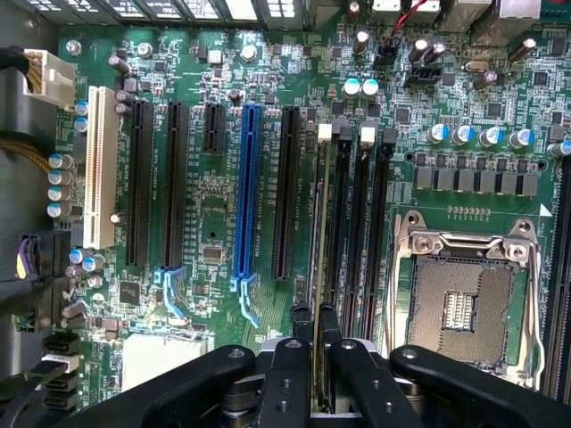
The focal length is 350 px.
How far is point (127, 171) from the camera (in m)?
0.198
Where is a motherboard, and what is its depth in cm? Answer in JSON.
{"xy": [214, 222], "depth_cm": 19.5}
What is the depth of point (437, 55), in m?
0.172
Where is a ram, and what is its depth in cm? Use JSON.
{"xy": [319, 222], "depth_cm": 18.8}
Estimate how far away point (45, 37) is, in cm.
19.5
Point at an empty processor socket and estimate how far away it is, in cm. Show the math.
Pixel: (464, 303)
Endpoints: (411, 302), (504, 314)
Size in pixels = sqrt((504 - 411)^2 + (314 - 302)^2) = 94 px
Actual size: about 4.8 cm
Distance from the camera = focal length * actual size / size in pixels = 350 * 4.8 / 94 = 17.9 cm
